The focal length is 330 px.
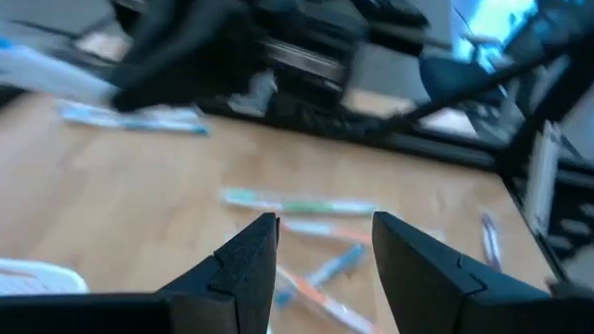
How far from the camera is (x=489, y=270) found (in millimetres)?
68

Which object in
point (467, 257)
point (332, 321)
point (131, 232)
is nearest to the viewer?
point (467, 257)

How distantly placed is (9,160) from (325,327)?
386 millimetres

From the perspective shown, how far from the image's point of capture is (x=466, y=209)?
45.3cm

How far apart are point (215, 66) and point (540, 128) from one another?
0.48 meters

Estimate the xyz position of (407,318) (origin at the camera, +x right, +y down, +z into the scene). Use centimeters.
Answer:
(2.7, 3.7, 8.2)

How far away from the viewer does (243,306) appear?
64mm

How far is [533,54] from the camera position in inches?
15.91

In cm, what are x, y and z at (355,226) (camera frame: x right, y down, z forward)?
(6.9, 7.0, 39.4)

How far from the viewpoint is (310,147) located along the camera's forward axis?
0.49 metres

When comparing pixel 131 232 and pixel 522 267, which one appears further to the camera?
pixel 522 267

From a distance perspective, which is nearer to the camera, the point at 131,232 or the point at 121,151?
the point at 131,232

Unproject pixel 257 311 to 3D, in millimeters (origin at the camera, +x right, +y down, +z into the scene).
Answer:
(-9, 33, 75)

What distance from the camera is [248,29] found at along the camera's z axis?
171 mm

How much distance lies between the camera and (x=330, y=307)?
0.31 meters

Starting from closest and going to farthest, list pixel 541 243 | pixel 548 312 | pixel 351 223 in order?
pixel 548 312 < pixel 351 223 < pixel 541 243

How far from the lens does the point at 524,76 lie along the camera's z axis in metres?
0.41

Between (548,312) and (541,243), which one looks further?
(541,243)

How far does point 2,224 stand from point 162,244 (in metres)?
0.15

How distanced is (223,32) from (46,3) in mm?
3268

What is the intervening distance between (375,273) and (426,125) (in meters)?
0.31

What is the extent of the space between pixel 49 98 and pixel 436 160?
0.57 meters

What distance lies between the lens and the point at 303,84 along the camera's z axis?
0.19 meters
